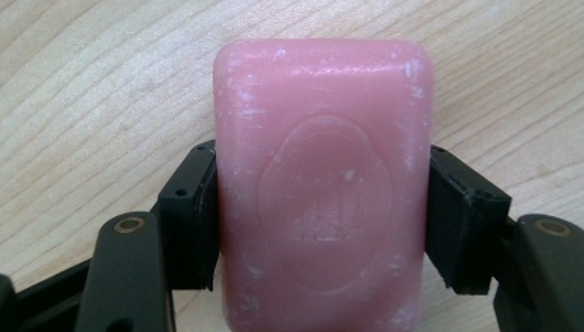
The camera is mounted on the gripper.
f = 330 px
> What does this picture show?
A pink bar of soap with a raised oval design is held between two black gripper fingers, with a light wood-grain surface behind it.
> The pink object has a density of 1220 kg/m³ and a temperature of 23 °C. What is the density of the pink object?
Its density is 1220 kg/m³.
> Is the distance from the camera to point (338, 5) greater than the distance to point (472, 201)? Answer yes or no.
Yes.
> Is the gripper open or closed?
The gripper is closed on an object, with a finger against each side of it.
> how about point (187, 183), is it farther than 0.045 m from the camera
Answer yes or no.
Yes.
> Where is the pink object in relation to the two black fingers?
Between them
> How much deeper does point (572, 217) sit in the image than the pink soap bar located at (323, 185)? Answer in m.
0.042 m.
